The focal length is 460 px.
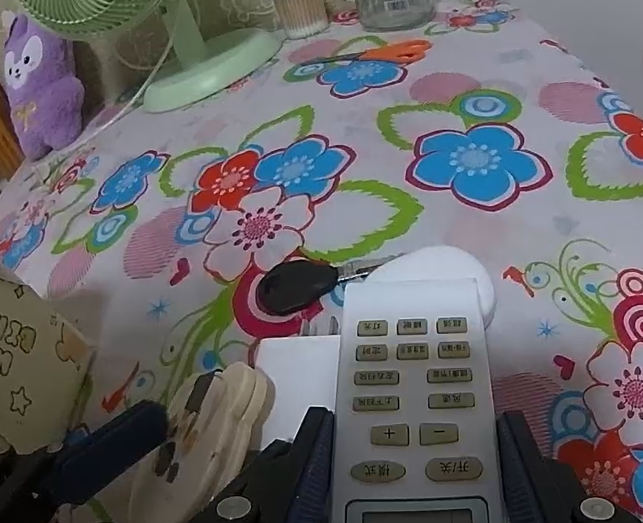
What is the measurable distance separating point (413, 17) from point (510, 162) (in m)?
0.268

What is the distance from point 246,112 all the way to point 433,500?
0.355 meters

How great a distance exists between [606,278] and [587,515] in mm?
138

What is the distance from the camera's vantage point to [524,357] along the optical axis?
6.22 inches

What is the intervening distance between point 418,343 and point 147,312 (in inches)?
6.88

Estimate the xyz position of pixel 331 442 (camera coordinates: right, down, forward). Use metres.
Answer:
(0.002, 0.046, 0.111)

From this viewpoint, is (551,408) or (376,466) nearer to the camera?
(376,466)

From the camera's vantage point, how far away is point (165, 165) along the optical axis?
36.5cm

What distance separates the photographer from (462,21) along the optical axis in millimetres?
413

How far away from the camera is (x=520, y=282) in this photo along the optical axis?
0.595 feet

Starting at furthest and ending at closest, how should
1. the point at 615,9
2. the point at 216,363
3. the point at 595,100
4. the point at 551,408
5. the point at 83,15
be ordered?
the point at 615,9 > the point at 83,15 > the point at 595,100 > the point at 216,363 > the point at 551,408

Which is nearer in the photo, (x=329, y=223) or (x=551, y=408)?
(x=551, y=408)

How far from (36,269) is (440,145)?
1.095 ft

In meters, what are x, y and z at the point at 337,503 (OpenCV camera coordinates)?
(0.002, 0.058, 0.098)

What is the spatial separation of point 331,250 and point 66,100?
495 mm

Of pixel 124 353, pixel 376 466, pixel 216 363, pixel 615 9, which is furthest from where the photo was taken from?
pixel 615 9

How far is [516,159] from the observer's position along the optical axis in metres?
0.237

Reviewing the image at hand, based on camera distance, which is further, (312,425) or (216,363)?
(216,363)

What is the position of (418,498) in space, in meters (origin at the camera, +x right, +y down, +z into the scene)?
(0.021, 0.056, 0.096)

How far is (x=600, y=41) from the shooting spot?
1.773 feet

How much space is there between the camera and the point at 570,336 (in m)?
0.157

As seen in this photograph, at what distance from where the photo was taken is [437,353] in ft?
0.406

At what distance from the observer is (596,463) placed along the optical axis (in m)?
0.122
